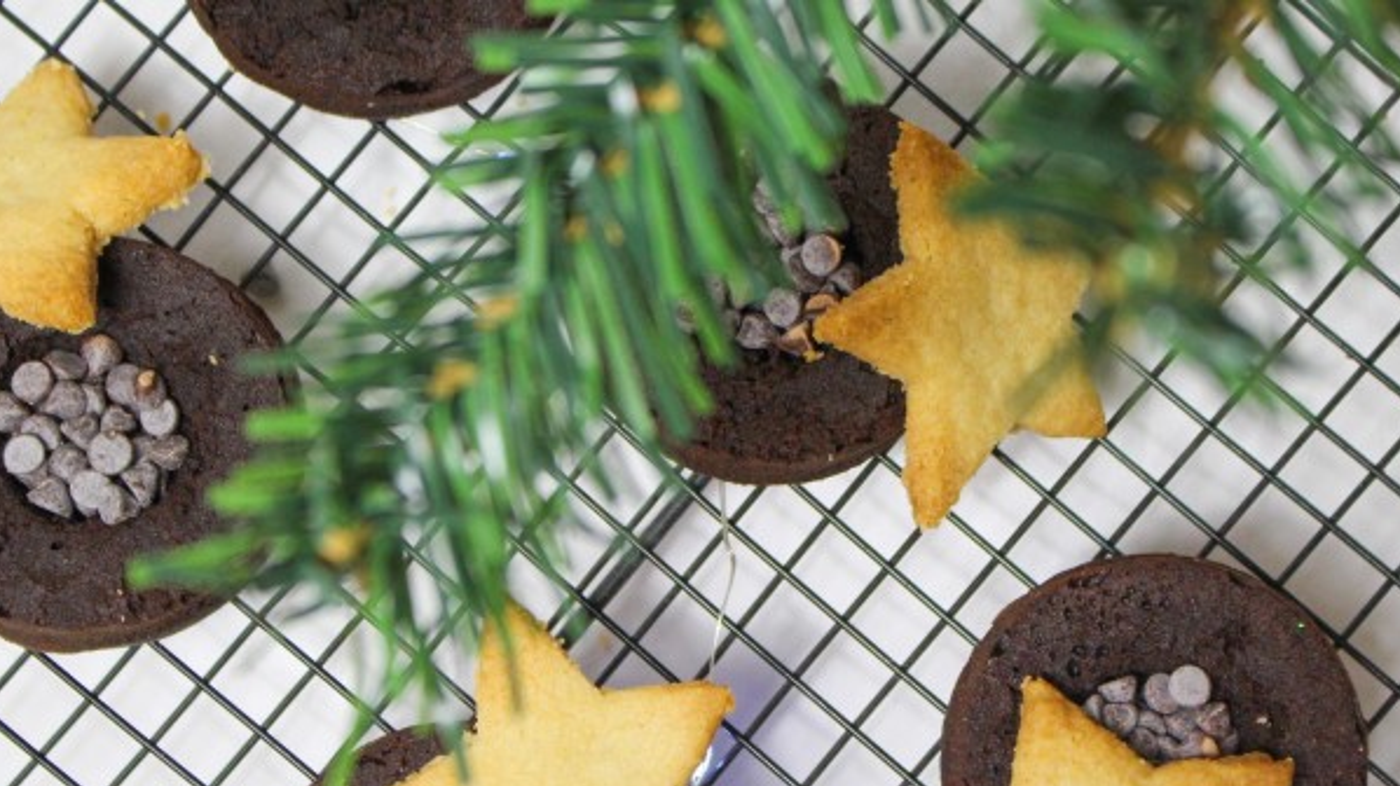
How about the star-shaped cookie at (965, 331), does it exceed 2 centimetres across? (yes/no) yes
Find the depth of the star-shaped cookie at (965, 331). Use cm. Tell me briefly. Its depth is about 42.1 centimetres.
